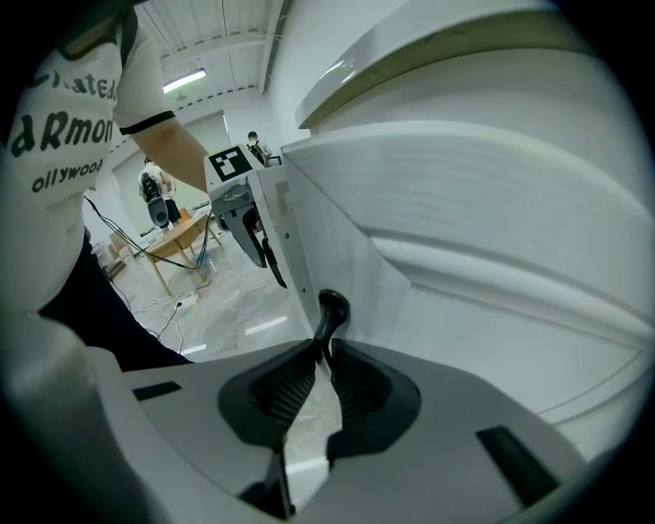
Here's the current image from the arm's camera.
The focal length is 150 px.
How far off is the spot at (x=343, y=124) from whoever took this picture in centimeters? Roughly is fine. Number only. 22
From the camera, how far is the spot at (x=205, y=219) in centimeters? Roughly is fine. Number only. 152
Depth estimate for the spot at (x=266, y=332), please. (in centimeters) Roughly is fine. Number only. 73
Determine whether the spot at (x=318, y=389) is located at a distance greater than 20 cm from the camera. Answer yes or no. yes
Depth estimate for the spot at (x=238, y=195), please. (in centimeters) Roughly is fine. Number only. 20
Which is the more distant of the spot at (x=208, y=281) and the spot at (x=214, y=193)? spot at (x=208, y=281)
